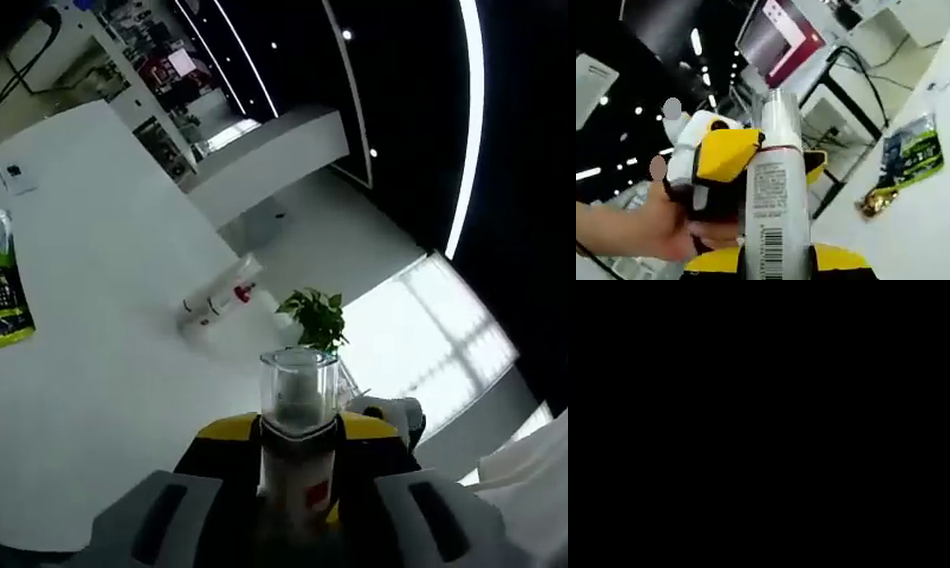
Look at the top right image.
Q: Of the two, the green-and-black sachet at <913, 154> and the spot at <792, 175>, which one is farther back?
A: the green-and-black sachet at <913, 154>
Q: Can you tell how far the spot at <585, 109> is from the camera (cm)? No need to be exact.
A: 228 cm
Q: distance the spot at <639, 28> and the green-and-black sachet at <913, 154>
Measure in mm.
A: 897 mm
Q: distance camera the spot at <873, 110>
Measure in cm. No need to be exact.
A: 196 cm
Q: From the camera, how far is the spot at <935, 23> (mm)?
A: 1916 mm
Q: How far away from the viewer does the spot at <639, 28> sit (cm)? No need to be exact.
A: 72 cm
